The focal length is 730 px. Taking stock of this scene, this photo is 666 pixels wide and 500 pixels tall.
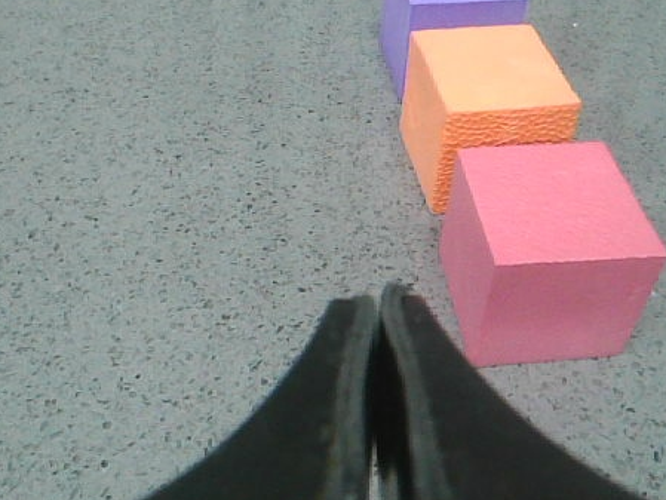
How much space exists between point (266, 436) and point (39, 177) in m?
0.297

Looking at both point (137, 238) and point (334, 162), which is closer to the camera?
point (137, 238)

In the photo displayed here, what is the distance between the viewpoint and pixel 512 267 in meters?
0.235

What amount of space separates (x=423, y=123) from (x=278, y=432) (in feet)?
0.852

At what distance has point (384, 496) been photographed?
0.351 ft

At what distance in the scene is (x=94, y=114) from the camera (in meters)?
0.373

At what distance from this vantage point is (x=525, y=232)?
242 mm

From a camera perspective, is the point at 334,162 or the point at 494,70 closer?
the point at 494,70

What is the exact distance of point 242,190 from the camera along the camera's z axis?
0.338m

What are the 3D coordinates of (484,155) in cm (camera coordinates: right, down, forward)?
(5.7, -3.6, 26.9)

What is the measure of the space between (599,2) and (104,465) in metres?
0.404

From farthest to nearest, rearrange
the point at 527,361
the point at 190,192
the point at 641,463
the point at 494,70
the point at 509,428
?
the point at 190,192 → the point at 494,70 → the point at 527,361 → the point at 641,463 → the point at 509,428

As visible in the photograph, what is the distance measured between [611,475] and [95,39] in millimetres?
347

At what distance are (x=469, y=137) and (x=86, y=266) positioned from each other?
16.5cm

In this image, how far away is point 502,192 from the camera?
0.255m

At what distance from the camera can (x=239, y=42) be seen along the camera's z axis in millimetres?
422

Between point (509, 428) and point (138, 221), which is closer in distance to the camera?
point (509, 428)

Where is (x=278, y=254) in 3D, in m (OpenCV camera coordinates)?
(-0.023, 0.002, 0.312)

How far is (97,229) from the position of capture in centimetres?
32.0

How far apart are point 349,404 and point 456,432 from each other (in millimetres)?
13

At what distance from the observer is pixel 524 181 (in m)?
0.259

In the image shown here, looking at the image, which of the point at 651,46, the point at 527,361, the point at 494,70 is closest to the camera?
the point at 527,361

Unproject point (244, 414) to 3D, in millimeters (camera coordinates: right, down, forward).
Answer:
(-31, 56, 262)
